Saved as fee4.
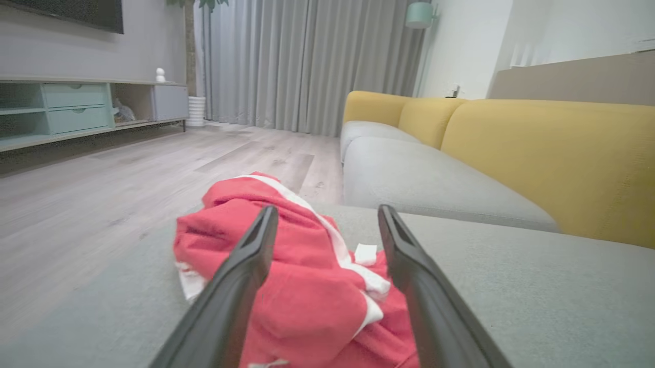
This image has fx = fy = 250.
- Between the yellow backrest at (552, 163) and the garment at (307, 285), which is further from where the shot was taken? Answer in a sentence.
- Between the garment at (307, 285) and the yellow backrest at (552, 163), the greater distance from the camera belongs to the yellow backrest.
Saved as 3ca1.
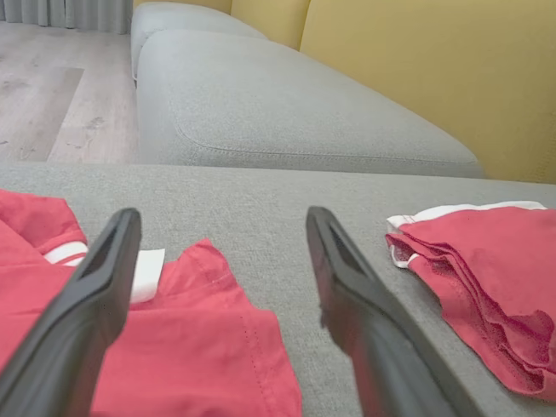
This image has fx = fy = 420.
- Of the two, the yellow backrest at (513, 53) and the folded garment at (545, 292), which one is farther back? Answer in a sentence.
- Between the yellow backrest at (513, 53) and the folded garment at (545, 292), the more distant from the lens is the yellow backrest.
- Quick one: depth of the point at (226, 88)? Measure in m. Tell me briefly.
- The scene depth at the point at (226, 88) is 0.75 m.
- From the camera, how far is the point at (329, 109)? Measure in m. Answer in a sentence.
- In camera coordinates, the point at (329, 109) has a depth of 0.75 m.
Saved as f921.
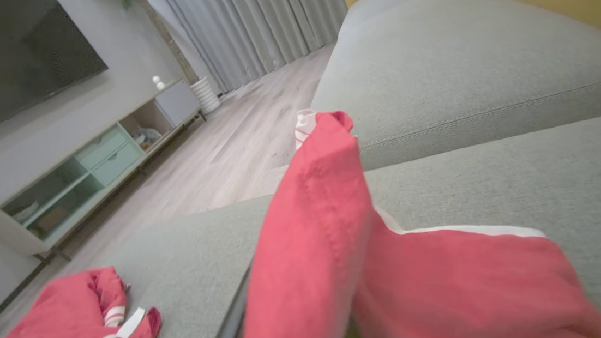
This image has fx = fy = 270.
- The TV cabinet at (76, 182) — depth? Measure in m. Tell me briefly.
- The depth of the TV cabinet at (76, 182) is 1.73 m.
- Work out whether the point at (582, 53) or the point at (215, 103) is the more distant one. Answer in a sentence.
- Seen from the camera, of the point at (582, 53) and the point at (215, 103) the further one is the point at (215, 103).
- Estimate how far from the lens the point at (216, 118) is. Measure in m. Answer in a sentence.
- From where the picture was taken, the point at (216, 118) is about 2.92 m away.
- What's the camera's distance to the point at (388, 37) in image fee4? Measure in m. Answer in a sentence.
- In camera coordinates, the point at (388, 37) in image fee4 has a depth of 3.26 m.
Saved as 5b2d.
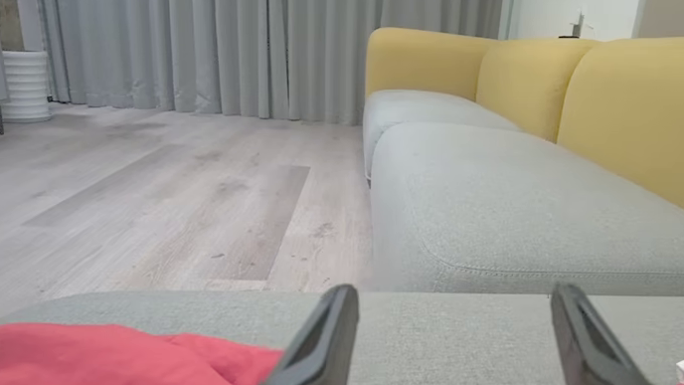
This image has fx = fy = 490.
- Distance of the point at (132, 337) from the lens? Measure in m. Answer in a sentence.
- Looking through the camera, the point at (132, 337) is about 0.27 m away.
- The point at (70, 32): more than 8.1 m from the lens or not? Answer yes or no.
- no
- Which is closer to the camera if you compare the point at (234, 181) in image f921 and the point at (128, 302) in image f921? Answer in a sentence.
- Out of the point at (234, 181) in image f921 and the point at (128, 302) in image f921, closest to the camera is the point at (128, 302) in image f921.
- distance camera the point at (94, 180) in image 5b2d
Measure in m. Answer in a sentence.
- From the lens, the point at (94, 180) in image 5b2d is about 2.04 m away.
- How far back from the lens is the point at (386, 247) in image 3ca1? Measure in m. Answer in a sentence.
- Seen from the camera, the point at (386, 247) in image 3ca1 lies at a depth of 0.33 m.
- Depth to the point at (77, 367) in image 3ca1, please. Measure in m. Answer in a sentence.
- The range from the camera to the point at (77, 367) in image 3ca1 is 0.06 m.
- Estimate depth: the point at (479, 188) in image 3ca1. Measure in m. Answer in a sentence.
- The scene depth at the point at (479, 188) in image 3ca1 is 0.50 m.
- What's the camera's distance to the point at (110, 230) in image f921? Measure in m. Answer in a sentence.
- The distance from the camera to the point at (110, 230) in image f921 comes out to 1.66 m.
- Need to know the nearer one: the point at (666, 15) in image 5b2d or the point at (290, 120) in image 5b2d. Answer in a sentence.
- Comparing the point at (666, 15) in image 5b2d and the point at (290, 120) in image 5b2d, the smaller distance from the camera belongs to the point at (666, 15) in image 5b2d.
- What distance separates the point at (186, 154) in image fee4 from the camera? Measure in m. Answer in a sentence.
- The range from the camera to the point at (186, 154) in image fee4 is 1.98 m.
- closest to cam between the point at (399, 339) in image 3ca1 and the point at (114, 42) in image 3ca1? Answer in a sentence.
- Between the point at (114, 42) in image 3ca1 and the point at (399, 339) in image 3ca1, the nearer to the camera turns out to be the point at (399, 339) in image 3ca1.
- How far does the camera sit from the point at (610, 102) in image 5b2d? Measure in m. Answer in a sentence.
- The point at (610, 102) in image 5b2d appears at a camera distance of 1.24 m.
